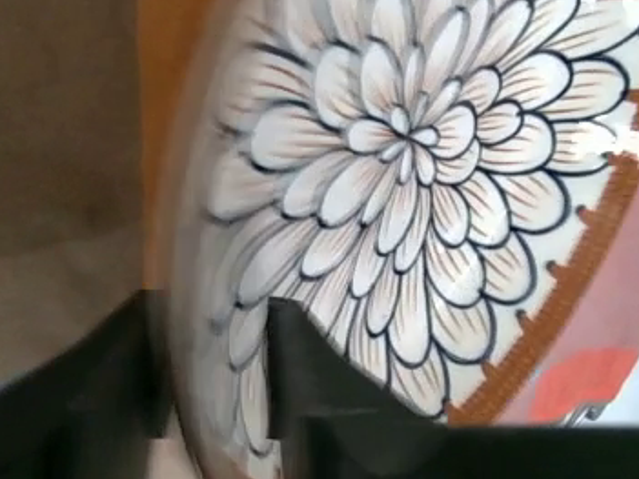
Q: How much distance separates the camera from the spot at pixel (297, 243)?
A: ~17.2 centimeters
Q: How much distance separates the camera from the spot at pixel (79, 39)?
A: ~13.0 centimeters
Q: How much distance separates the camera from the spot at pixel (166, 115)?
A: ~15.0 centimeters
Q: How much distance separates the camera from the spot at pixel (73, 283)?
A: ~15.5 centimeters
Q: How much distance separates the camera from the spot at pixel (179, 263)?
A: ~15.0 centimeters
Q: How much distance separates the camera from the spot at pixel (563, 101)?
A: ~22.6 centimeters
